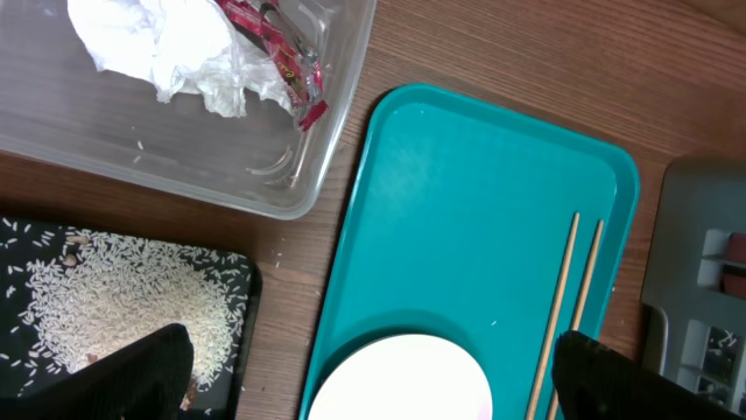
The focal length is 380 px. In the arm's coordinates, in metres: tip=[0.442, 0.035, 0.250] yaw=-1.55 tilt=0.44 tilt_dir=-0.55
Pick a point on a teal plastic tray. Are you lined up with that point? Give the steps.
Teal plastic tray: at (474, 182)
Spot straight below the gripper: (303, 222)
Gap right in the picture ≈ 0.167 m
Gap up in the picture ≈ 0.037 m
Picture right, in the arm's axes = (cos(yaw), sin(yaw)) = (cos(-1.55), sin(-1.55)) = (0.021, -1.000)
Picture up, in the arm's axes = (-sin(yaw), cos(yaw)) = (1.000, 0.021)
Move = gap right * picture right + gap up * picture up = 0.167 * (0.021, -1.000) + 0.037 * (1.000, 0.021) = (0.041, -0.166) m
New position = tip + move = (0.442, 0.035) + (0.041, -0.166) = (0.483, -0.131) m
Length of the move = sqrt(0.041^2 + (-0.166)^2) = 0.171 m
Lined up (within 0.02 m)? 0.171 >= 0.02, so no
